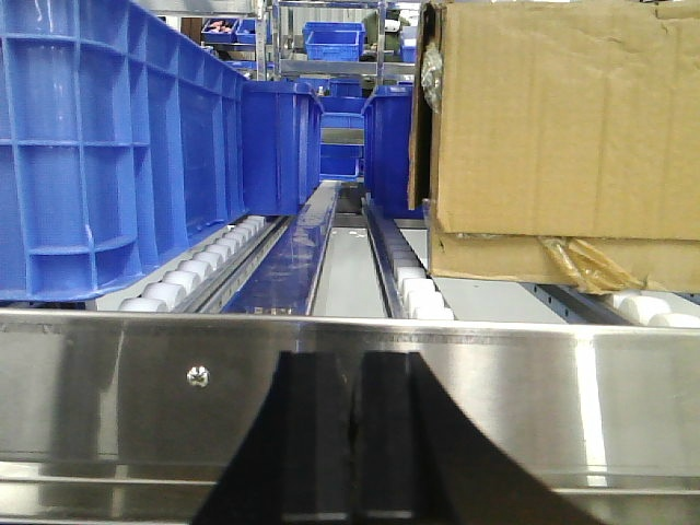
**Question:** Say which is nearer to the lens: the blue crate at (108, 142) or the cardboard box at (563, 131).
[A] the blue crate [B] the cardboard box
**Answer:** A

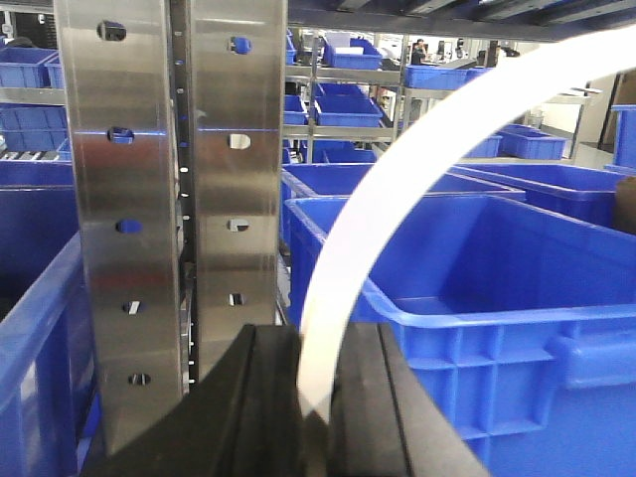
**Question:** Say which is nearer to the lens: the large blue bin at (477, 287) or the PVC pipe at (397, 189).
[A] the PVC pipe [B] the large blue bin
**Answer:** A

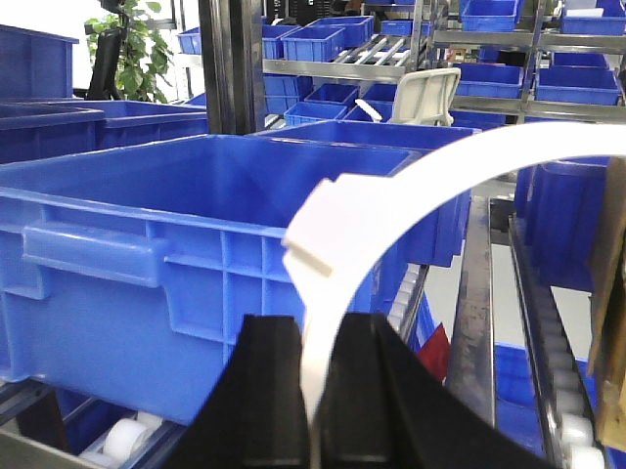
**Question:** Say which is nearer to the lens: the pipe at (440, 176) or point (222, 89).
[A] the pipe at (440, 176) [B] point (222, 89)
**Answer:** A

